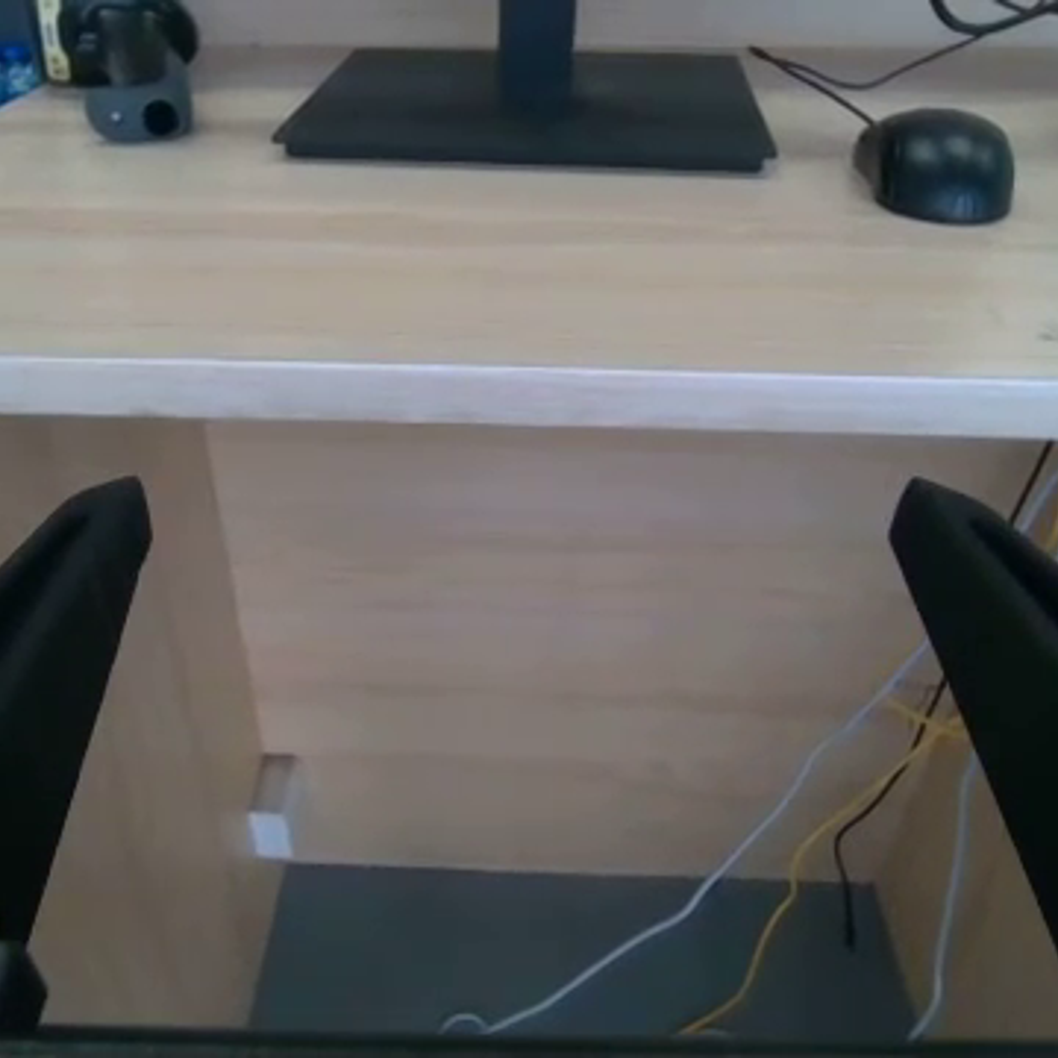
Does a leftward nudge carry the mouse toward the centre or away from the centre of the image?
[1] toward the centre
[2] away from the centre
1
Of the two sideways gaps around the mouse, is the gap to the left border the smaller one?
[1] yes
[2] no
2
